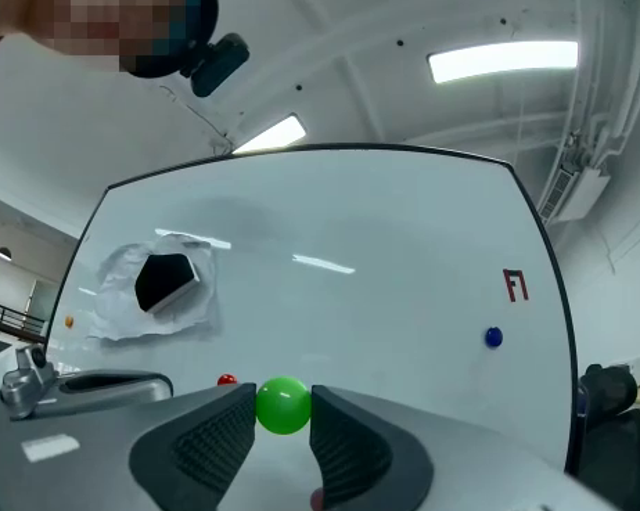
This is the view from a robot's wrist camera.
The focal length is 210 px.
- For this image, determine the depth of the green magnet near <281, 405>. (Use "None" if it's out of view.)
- ~3.5 inches.
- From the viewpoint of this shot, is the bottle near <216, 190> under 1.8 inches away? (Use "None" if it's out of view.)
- None
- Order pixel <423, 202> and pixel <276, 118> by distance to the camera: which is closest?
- Pixel <423, 202>.
